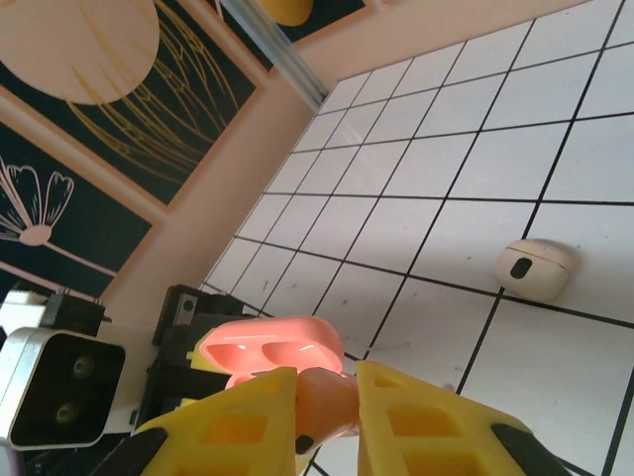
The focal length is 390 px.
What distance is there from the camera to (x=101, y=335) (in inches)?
7.16

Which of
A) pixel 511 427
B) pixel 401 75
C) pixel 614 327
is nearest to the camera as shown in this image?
pixel 511 427

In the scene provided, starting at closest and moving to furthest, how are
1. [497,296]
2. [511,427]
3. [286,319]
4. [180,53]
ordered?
[511,427], [286,319], [497,296], [180,53]

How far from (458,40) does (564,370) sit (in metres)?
0.53

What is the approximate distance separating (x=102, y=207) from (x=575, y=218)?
671 mm

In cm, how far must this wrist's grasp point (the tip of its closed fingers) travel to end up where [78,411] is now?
11.9

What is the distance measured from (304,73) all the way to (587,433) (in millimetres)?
800

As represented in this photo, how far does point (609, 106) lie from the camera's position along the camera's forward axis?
365mm

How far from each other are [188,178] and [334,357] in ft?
2.25

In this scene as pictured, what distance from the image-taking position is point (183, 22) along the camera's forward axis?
0.71 meters

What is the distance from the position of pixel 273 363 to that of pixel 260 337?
1.3 centimetres

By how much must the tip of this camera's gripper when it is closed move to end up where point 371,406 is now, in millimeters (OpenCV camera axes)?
(8, -5, -24)

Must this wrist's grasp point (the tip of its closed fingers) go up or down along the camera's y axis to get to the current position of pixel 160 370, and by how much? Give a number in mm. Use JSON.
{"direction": "down", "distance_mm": 28}

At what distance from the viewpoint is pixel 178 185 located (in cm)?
73.3

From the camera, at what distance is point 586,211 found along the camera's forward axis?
1.055ft

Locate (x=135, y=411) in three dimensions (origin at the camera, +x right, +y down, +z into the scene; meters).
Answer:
(-0.091, 0.085, 0.195)

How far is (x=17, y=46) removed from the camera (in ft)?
1.88

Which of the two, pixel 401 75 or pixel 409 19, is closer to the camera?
pixel 409 19

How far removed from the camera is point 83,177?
25.17 inches

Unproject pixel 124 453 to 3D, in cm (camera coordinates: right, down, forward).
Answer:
(-2.9, 3.1, 5.8)

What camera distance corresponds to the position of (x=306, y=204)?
62.2 cm

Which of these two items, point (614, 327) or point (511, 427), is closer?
point (511, 427)

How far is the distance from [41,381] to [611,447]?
299 millimetres

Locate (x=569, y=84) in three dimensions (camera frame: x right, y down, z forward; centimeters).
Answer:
(26.8, -16.7, 41.1)

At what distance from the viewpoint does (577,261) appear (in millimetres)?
305

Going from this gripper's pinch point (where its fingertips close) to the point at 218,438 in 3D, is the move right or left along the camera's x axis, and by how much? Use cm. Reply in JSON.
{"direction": "left", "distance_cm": 2.0}

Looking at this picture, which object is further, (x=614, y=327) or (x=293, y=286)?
(x=293, y=286)
